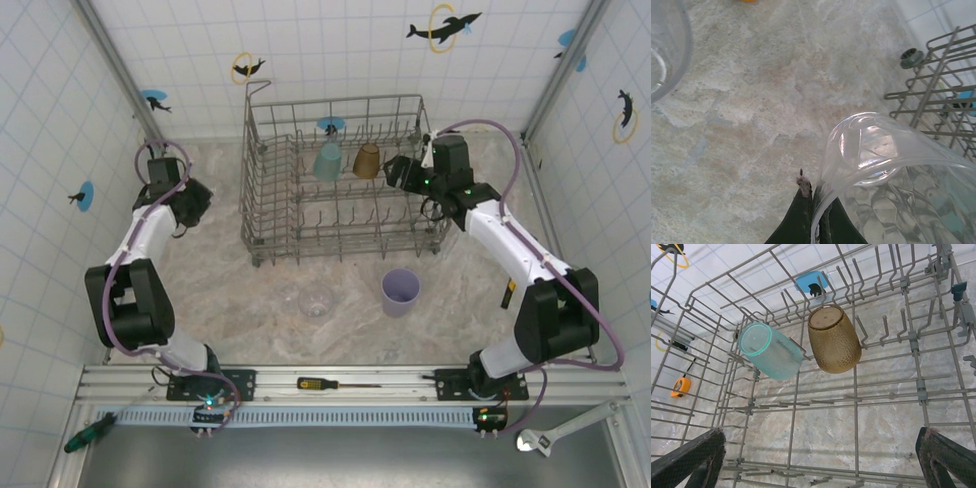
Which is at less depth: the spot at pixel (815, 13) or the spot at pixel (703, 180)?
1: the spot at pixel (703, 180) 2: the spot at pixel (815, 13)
1: the spot at pixel (703, 180)
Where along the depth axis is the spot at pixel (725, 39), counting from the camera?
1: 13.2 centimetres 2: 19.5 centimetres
2: 19.5 centimetres
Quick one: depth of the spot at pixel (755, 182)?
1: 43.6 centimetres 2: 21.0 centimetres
2: 21.0 centimetres
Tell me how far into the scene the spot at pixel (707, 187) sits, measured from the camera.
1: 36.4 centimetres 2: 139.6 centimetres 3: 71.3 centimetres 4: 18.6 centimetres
4: 18.6 centimetres
